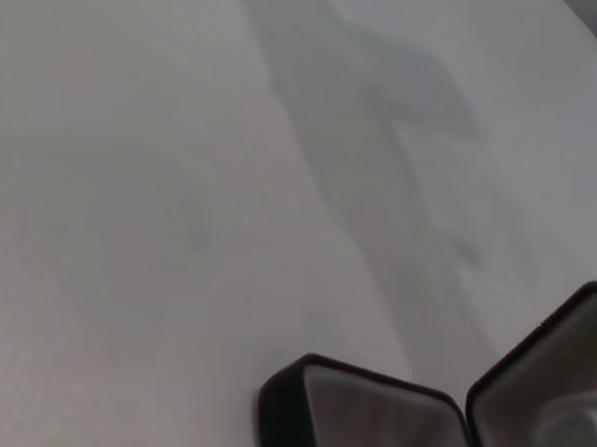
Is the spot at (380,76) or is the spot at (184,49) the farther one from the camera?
spot at (380,76)
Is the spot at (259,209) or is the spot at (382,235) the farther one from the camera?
spot at (382,235)
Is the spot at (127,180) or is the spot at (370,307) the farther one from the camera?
spot at (370,307)
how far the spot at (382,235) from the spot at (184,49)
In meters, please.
0.083
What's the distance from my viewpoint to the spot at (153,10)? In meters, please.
0.262
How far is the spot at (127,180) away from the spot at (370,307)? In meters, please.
0.085
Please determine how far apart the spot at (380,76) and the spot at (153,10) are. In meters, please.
0.116
